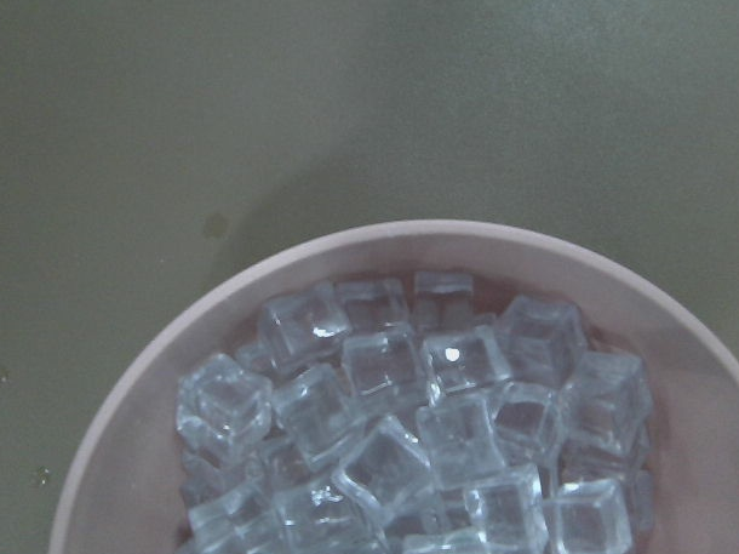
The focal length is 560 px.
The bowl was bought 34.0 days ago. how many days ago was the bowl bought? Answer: The bowl was bought 34.0 days ago.
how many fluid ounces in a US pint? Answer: There are 16 US fluid ounces in a US pint.
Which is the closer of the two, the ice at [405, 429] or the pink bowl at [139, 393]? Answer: pink bowl
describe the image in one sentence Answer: A pale pink bowl holding a pile of clear ice-like cubes sits on a plain greyish-green surface.
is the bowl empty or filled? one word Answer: Filled
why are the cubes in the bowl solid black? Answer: They aren't black, they're clear.
